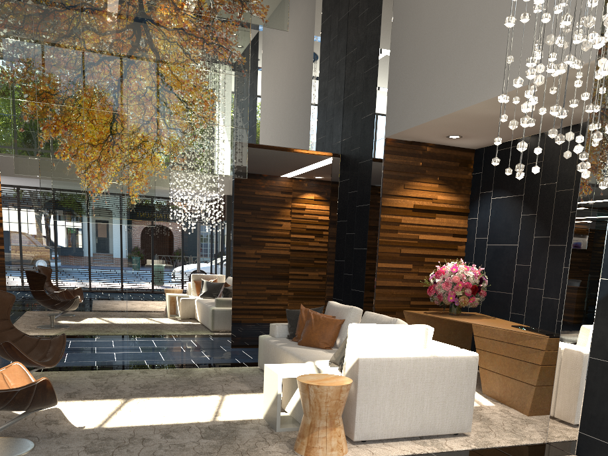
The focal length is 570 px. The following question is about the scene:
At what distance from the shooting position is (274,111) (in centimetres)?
833

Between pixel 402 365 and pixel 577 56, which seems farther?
pixel 577 56

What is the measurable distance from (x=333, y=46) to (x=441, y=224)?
2.94 m

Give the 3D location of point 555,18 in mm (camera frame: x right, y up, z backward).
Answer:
(1907, 1537, -4785)

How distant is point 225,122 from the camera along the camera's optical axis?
717cm

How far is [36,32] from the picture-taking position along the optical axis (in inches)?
258

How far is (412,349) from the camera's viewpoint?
14.1 feet

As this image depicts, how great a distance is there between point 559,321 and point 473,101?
2.41m

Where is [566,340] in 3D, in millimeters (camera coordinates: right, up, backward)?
(1971, -822, -4177)

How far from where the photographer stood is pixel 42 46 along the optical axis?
6557mm

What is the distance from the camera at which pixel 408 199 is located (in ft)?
24.4

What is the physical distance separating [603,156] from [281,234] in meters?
7.68

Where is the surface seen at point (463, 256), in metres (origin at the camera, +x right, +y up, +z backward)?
(2.13, -0.38, -7.71)

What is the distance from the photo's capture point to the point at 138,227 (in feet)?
25.2

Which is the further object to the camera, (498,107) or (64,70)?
(64,70)

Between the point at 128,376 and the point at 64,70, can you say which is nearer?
the point at 128,376

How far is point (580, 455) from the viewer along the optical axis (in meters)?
3.88

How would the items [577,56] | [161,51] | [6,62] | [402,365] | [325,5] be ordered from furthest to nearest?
1. [325,5]
2. [161,51]
3. [6,62]
4. [577,56]
5. [402,365]

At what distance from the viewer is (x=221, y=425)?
4.29 meters

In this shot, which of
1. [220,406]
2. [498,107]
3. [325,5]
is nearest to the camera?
[220,406]

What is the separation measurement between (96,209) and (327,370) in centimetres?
348

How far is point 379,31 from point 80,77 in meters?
3.55

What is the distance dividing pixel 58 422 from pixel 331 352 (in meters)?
2.56
